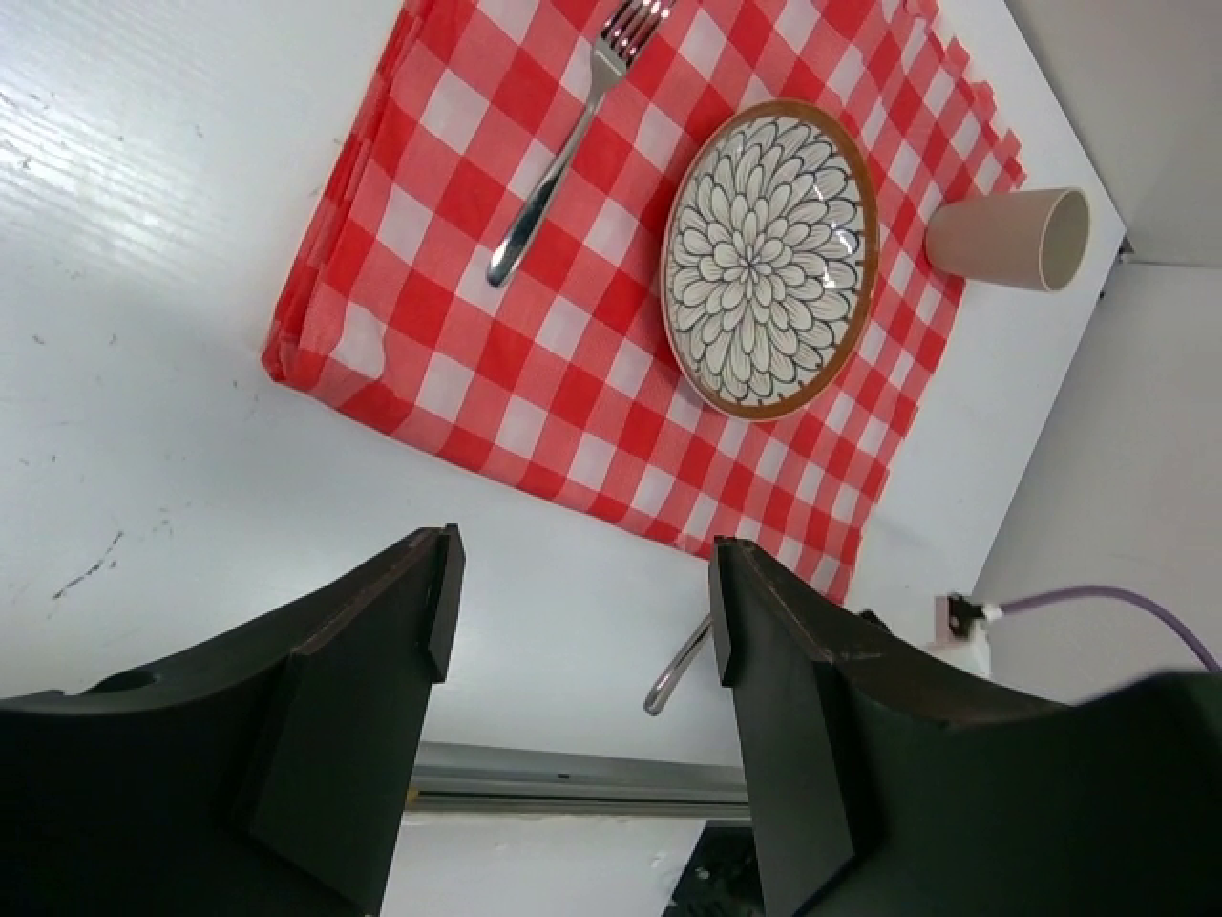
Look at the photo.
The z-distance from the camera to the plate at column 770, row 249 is 522 mm.
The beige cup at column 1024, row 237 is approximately 71 mm in width.
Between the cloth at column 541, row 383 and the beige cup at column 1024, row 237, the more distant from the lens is the beige cup.
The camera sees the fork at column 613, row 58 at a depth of 418 mm.
